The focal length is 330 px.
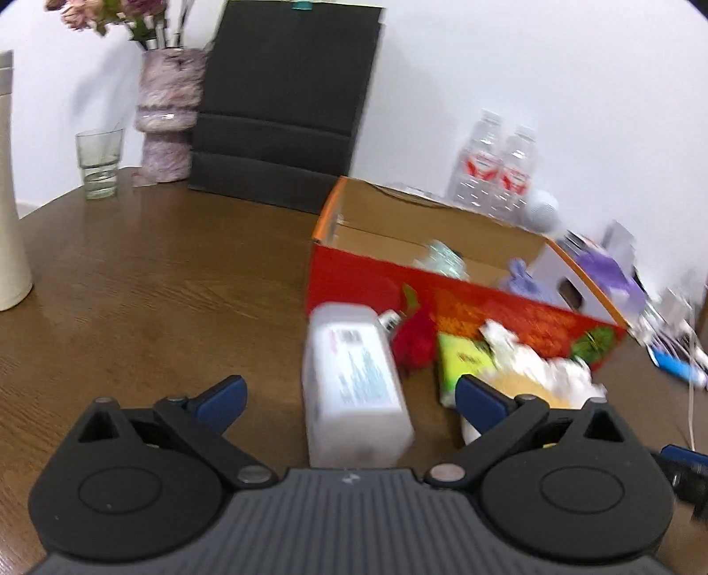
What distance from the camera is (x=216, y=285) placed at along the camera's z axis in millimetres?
281

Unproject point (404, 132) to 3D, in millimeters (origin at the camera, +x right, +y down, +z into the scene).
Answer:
(89, -281, 513)

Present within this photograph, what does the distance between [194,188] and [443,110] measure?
0.431 m

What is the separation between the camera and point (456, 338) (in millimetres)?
260

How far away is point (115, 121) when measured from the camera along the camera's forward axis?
510 millimetres

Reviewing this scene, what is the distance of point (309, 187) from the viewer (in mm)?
457

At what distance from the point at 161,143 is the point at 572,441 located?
60.3 cm

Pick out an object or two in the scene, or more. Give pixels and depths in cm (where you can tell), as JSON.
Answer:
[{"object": "red cardboard box", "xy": [464, 305], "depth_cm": 24.8}, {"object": "glass", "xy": [99, 163]}, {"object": "white thermos", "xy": [9, 185]}, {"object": "yellow-and-white plush toy", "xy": [544, 380]}, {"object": "white plastic container", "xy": [354, 389], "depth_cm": 14.0}, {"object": "green packet", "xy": [464, 362], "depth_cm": 23.5}]

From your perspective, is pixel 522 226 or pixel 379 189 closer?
pixel 379 189

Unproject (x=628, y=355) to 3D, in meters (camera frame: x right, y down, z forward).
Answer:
(0.395, 0.084, 0.345)

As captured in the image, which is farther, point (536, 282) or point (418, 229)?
point (418, 229)

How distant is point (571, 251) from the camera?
52.0 cm

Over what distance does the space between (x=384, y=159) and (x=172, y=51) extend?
0.409m

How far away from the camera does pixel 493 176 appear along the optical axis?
0.484 metres

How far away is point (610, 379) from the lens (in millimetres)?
290

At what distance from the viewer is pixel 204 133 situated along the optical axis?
42.7cm

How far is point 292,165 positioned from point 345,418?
406 mm

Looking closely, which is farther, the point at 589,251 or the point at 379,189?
the point at 589,251
